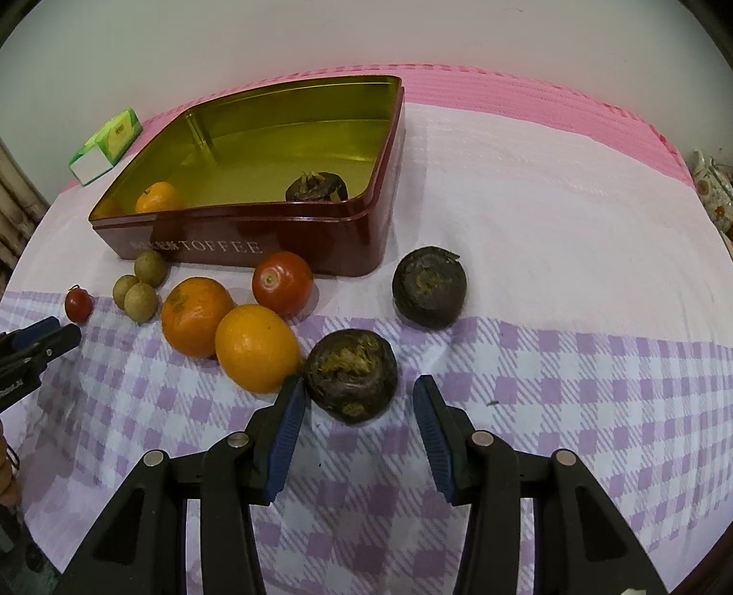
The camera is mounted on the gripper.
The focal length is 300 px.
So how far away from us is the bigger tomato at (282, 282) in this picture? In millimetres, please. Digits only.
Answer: 130
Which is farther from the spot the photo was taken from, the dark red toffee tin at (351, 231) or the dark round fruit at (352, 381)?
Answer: dark red toffee tin
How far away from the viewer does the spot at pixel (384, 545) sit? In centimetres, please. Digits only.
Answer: 9.1
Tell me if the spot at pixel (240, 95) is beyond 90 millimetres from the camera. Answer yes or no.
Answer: Yes.
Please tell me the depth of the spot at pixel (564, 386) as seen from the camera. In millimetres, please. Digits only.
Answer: 118
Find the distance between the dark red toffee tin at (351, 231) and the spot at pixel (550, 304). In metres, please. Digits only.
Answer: 0.114
